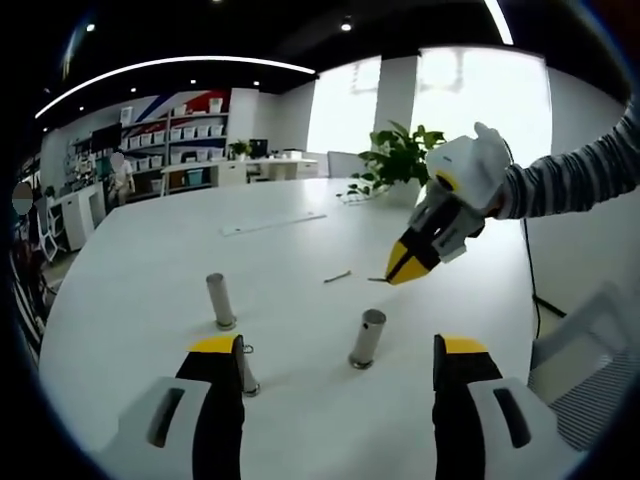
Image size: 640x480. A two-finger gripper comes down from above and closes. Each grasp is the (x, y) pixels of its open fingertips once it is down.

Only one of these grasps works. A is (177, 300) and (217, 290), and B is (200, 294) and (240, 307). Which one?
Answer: B

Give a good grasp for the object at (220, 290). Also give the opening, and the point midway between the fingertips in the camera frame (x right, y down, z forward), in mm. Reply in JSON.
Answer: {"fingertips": [[198, 306], [241, 295]], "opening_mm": 51, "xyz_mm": [-120, 60, 197]}

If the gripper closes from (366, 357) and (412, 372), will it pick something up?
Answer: No

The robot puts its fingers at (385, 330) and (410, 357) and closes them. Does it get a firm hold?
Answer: No

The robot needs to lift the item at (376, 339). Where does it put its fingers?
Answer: [[345, 333], [389, 346]]

